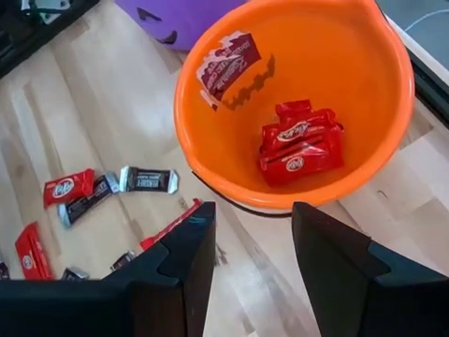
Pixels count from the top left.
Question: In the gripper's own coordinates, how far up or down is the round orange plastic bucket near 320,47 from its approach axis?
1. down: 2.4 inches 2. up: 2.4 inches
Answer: 2

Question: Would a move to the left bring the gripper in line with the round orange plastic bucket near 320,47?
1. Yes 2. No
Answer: 2

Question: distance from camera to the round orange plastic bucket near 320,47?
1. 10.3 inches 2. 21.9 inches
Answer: 1

